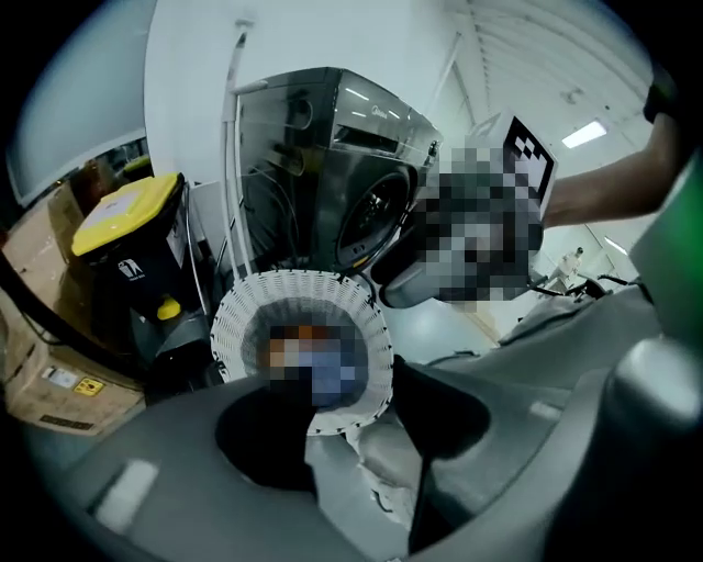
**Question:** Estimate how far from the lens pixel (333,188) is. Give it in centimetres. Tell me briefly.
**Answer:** Approximately 30.8 centimetres.

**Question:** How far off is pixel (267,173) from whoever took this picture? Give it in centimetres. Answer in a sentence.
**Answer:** The depth is 37.6 centimetres.

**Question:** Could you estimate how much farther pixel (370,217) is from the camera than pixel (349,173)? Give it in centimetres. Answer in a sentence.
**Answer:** My estimate is 44.1 centimetres.

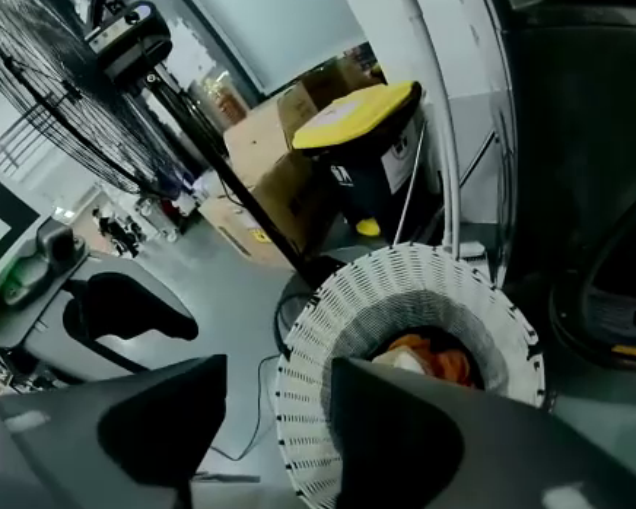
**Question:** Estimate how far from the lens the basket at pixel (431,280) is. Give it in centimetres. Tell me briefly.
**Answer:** Approximately 44.1 centimetres.

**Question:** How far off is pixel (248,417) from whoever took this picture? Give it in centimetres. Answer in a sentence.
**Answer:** The depth is 67.8 centimetres.

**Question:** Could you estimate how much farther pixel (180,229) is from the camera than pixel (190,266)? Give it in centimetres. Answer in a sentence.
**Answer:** My estimate is 90.9 centimetres.

